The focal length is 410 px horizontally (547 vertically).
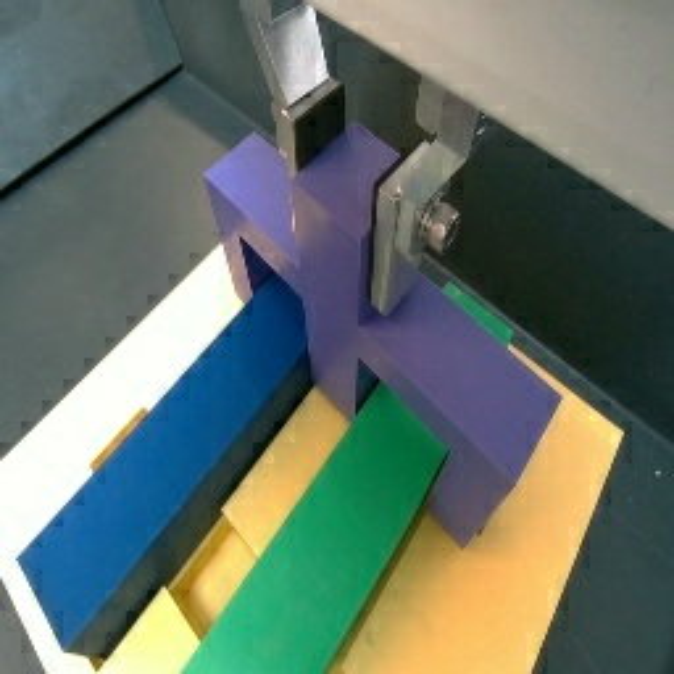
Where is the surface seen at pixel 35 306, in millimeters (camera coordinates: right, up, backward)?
(-226, 17, -313)

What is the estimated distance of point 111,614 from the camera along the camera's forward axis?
0.16 m

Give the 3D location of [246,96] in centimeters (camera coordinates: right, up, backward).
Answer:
(-7.9, 17.2, -38.9)

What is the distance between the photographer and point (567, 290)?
0.858ft

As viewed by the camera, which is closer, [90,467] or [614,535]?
[90,467]

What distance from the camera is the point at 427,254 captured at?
326 millimetres

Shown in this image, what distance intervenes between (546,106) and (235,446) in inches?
5.99

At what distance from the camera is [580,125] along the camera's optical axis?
0.06 m

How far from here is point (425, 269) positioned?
32.0cm

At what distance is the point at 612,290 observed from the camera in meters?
0.24

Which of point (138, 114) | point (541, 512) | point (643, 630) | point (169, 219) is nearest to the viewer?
point (541, 512)

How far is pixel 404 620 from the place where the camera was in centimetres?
16.9

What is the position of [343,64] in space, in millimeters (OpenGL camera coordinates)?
(10, 148, -296)

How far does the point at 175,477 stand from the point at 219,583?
5.5 centimetres

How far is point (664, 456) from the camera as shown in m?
0.25

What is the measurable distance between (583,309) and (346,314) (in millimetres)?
188

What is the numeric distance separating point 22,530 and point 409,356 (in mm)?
186

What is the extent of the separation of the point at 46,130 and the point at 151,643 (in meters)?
0.37

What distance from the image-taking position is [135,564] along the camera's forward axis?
0.513 ft

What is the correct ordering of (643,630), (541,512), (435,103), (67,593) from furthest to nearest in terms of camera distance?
(643,630) > (541,512) > (67,593) > (435,103)

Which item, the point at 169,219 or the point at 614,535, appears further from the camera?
the point at 169,219
